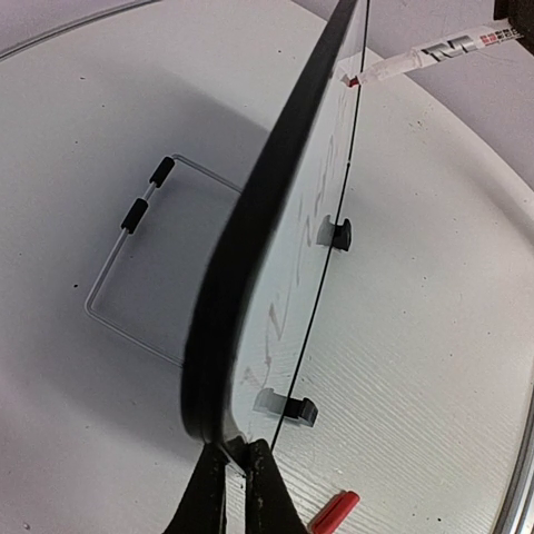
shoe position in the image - no shoe visible
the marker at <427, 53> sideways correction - 0.08 m right
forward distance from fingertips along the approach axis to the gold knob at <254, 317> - gold knob not visible
